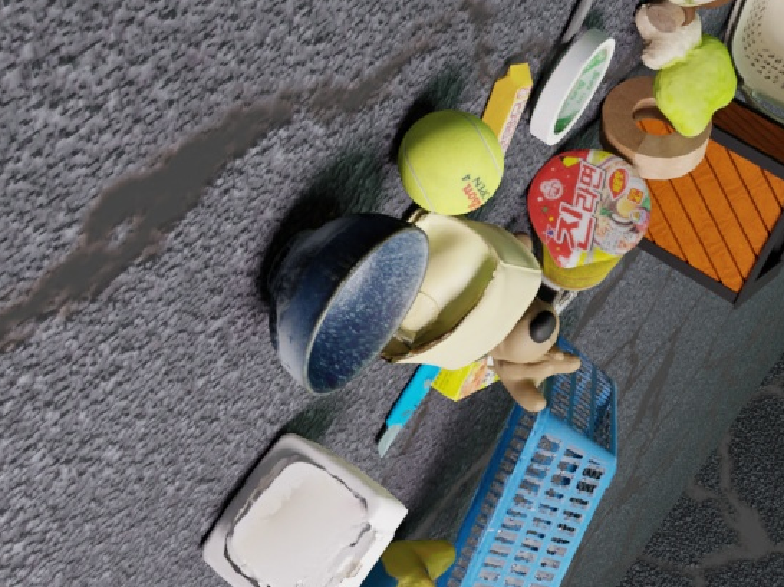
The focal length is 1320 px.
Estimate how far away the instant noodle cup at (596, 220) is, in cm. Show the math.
Endpoints: (586, 149), (586, 289)
Physical size ≈ 11.9 cm
Apparent size = 289 − 149 = 140 px
Depth = focal length × physical size / apparent size = 1320 × 11.9 / 140 = 112.2 cm
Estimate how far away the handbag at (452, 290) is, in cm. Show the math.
Endpoints: (481, 221), (448, 368)
Physical size ≈ 10.5 cm
Apparent size = √((481 − 448)² + (368 − 221)²) = 151 px
Depth = focal length × physical size / apparent size = 1320 × 10.5 / 151 = 91.8 cm
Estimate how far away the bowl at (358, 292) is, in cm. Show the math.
Endpoints: (344, 215), (343, 386)
Physical size ≈ 10.0 cm
Apparent size = √((344 − 343)² + (386 − 215)²) = 171 px
Depth = focal length × physical size / apparent size = 1320 × 10.0 / 171 = 77.2 cm
